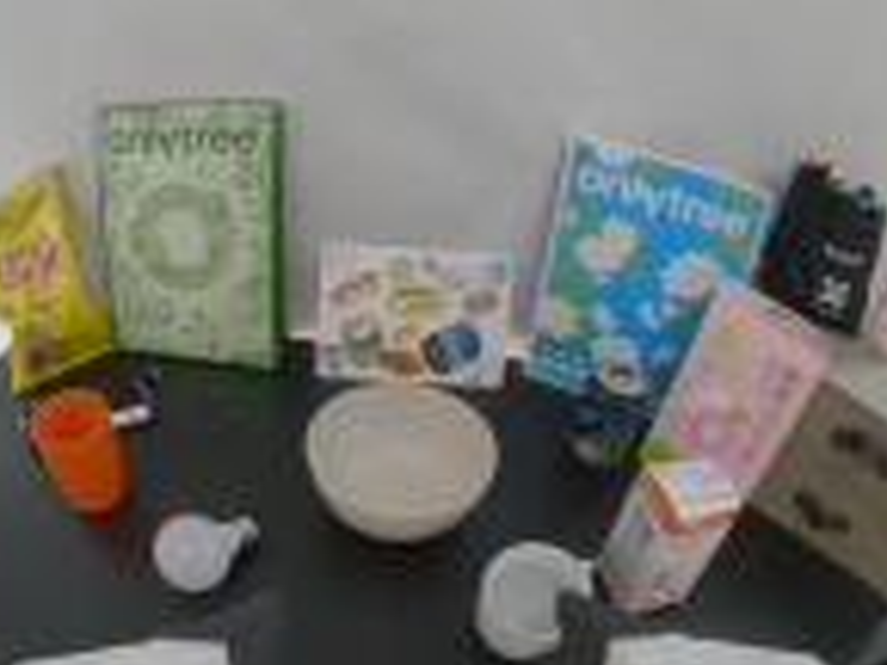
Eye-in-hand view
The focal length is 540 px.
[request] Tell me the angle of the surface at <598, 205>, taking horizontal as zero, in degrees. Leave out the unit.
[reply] 89
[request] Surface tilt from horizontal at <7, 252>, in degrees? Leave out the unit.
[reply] 62
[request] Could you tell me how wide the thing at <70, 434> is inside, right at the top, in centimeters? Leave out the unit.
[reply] 6.7
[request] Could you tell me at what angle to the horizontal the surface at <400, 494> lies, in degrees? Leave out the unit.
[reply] 2
